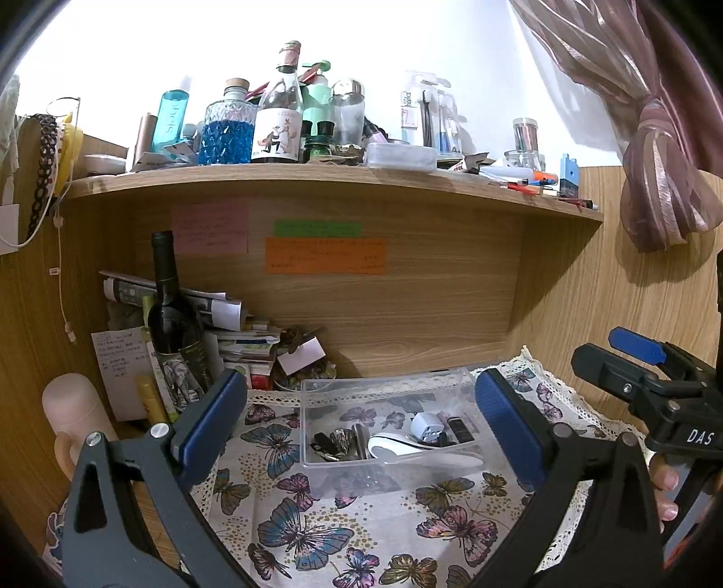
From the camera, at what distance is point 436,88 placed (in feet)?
1.232

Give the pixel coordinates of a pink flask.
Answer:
(72, 416)

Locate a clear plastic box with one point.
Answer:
[315, 393]

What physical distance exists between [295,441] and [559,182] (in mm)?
580

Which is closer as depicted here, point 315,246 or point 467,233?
point 315,246

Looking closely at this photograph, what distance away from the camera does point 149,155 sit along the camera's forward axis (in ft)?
0.649

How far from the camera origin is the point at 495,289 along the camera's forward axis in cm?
55.1

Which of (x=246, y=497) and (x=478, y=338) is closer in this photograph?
(x=246, y=497)

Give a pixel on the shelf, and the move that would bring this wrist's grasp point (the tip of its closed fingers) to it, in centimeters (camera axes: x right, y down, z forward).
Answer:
(315, 177), offset (-4.0, -13.5, 9.6)

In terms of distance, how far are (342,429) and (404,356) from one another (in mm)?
220

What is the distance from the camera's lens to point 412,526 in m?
0.212

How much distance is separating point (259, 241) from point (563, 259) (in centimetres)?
54.6

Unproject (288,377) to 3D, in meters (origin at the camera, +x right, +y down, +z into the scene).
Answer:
(-0.116, 0.136, 0.418)

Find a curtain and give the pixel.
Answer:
(655,149)

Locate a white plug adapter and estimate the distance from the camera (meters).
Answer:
(428, 425), 0.334 meters

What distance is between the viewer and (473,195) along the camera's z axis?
0.263m

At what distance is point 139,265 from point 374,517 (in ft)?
1.735

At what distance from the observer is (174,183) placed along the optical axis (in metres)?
0.199

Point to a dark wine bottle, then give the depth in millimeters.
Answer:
(173, 317), 261 millimeters

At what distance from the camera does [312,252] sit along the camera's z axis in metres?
0.455

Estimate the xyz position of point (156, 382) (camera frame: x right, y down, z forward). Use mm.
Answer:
(-286, 126, 293)

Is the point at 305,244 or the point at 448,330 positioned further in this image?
the point at 448,330

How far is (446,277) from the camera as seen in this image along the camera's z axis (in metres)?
0.520
